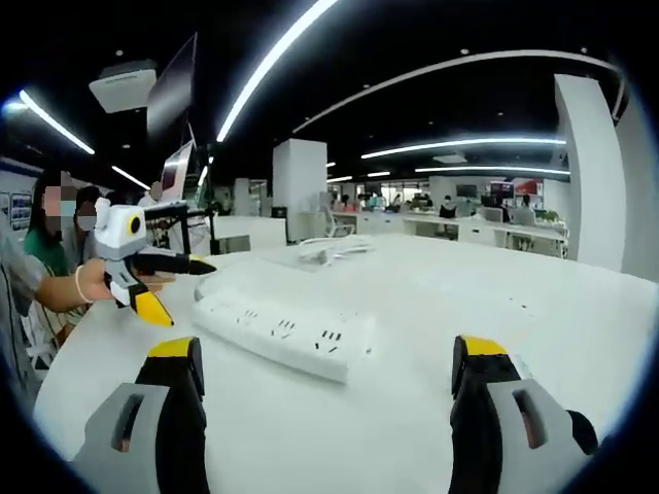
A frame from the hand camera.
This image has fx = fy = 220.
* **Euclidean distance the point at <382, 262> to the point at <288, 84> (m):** 3.32
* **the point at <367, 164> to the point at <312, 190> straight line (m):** 1.57
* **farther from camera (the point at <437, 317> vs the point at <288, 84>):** point at <288, 84>
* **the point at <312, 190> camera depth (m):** 4.43
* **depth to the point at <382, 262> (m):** 0.51
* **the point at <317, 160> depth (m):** 4.45
